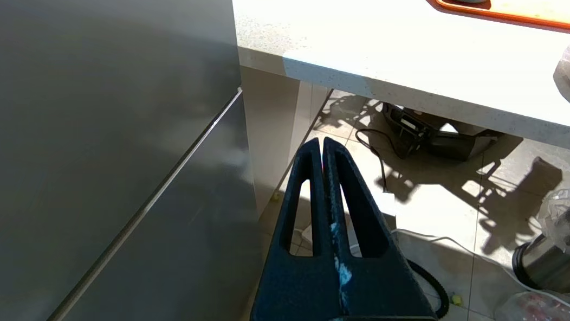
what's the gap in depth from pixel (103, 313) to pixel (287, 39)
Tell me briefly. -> I'd say 244 mm.
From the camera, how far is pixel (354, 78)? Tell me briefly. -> 594 mm, roughly.
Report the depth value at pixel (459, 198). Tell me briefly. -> I'd say 1441 mm.
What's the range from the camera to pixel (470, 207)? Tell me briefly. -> Somewhere near 1410 mm.
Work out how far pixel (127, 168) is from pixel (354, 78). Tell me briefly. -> 388 mm or so.
